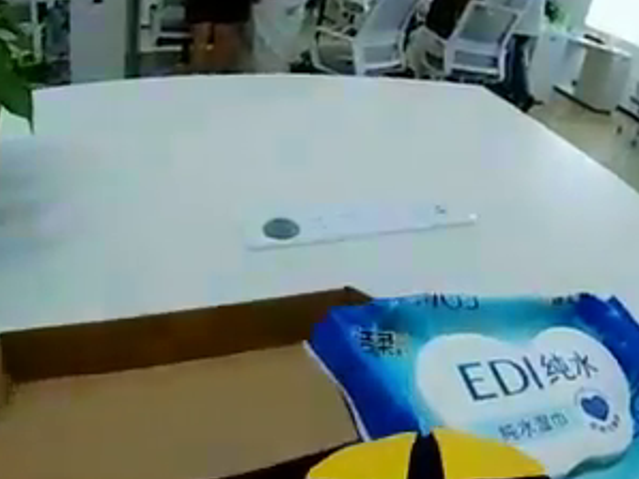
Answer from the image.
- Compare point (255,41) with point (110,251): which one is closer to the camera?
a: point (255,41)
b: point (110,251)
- b: point (110,251)
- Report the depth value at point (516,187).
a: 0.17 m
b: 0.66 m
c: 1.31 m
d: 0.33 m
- b: 0.66 m
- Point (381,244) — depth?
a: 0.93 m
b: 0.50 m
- b: 0.50 m
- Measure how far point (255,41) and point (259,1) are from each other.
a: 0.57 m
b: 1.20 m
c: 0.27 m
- c: 0.27 m
